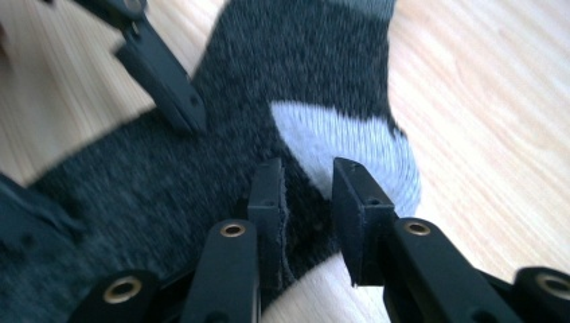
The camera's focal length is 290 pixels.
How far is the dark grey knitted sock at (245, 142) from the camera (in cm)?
10.9
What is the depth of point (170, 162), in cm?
9.7
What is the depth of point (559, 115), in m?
0.194
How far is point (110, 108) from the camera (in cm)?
13.9
